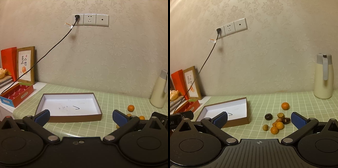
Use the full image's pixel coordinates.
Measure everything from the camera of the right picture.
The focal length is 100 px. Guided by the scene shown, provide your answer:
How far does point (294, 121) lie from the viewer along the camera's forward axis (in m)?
0.112

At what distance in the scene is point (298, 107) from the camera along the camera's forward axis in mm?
482

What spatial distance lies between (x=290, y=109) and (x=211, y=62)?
0.711m

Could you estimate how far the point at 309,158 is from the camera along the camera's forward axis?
0.111 ft

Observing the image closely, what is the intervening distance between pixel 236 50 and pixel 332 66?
64.5cm

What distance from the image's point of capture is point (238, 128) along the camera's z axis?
0.437m

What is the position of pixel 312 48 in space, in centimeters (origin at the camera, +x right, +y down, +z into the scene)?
(37.3, -23.9, 51.6)

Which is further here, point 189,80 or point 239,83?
point 189,80

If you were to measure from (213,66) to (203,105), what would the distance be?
13.48 inches

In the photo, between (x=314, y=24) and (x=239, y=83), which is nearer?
(x=314, y=24)

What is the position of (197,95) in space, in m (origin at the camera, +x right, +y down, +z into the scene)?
(-0.578, 0.108, 0.869)

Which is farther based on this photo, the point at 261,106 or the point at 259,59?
the point at 259,59

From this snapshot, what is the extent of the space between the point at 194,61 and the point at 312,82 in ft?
3.474

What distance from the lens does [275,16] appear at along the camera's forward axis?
50.8cm

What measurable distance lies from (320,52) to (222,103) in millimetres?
755

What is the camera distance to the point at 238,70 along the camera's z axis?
728 mm

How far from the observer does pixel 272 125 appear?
412 mm

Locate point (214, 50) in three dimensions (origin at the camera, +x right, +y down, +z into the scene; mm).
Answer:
(-334, -282, 721)

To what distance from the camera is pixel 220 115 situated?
11.0cm

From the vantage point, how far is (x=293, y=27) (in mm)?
504

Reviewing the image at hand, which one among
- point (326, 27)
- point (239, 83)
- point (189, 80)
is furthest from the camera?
point (189, 80)

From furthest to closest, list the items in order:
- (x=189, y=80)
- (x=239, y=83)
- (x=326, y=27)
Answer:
1. (x=189, y=80)
2. (x=239, y=83)
3. (x=326, y=27)

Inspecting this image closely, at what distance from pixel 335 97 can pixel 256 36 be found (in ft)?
2.175
